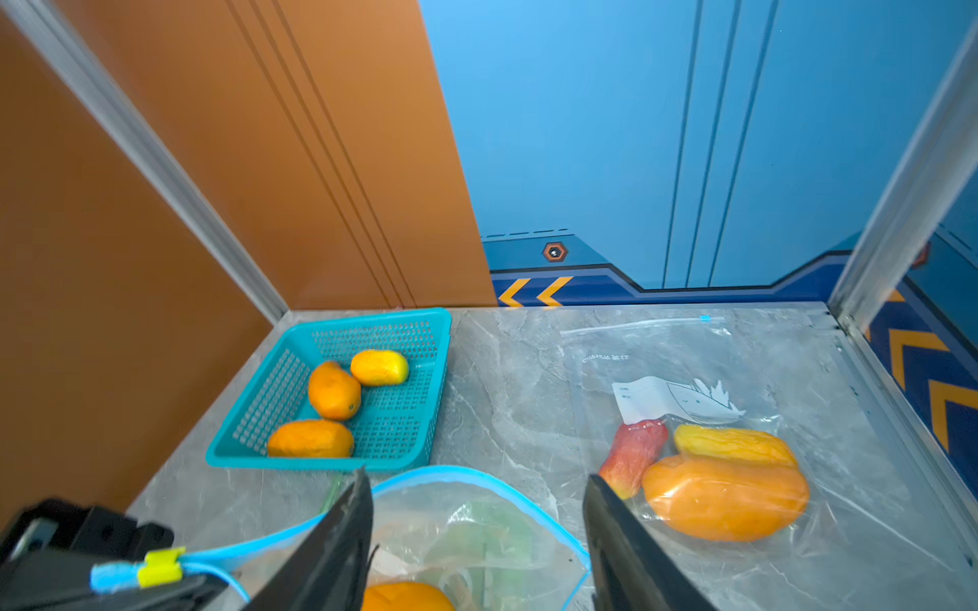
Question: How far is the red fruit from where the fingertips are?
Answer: I'd put it at 0.409 m.

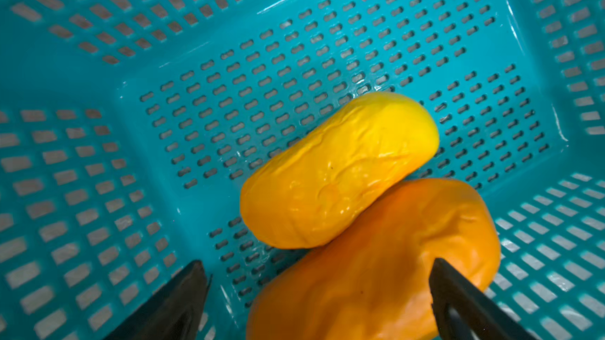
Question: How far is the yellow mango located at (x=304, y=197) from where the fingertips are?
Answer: I'd put it at 0.034 m.

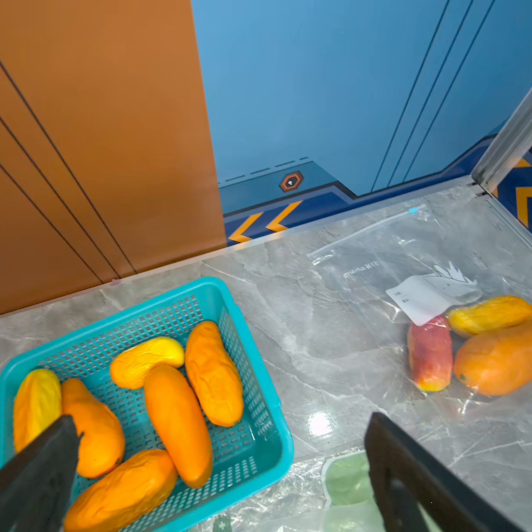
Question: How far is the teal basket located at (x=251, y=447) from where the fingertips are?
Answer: I'd put it at 0.395 m.

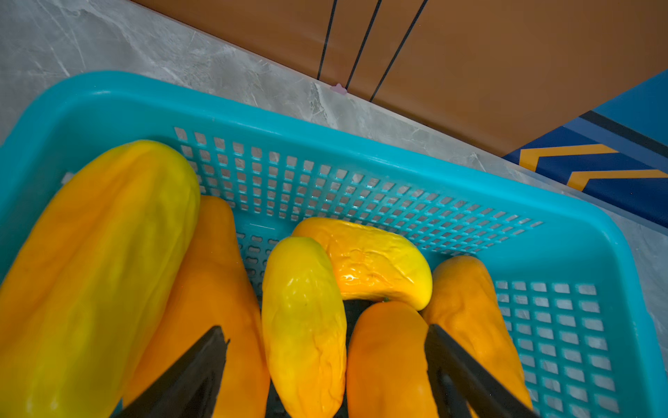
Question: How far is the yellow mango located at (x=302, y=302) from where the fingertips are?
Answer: I'd put it at 0.028 m.

